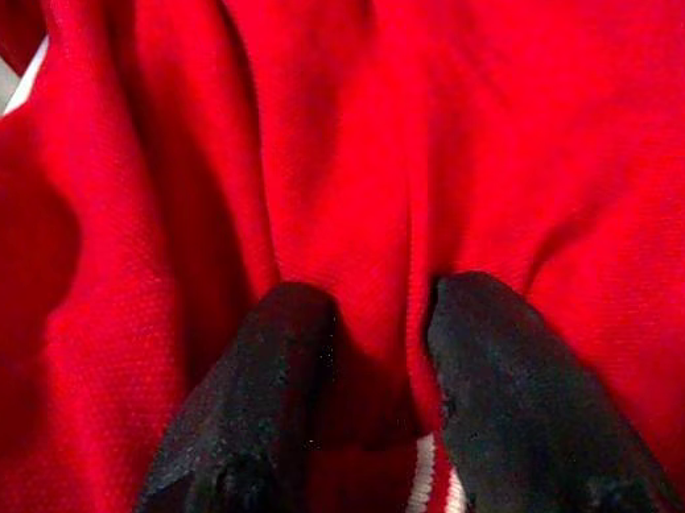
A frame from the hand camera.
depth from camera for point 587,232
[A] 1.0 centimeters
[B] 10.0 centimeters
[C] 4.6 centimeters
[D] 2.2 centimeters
[B]
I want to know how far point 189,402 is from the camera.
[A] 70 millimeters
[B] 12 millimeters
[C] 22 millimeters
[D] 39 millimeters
[A]
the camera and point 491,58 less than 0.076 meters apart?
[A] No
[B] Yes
[A]
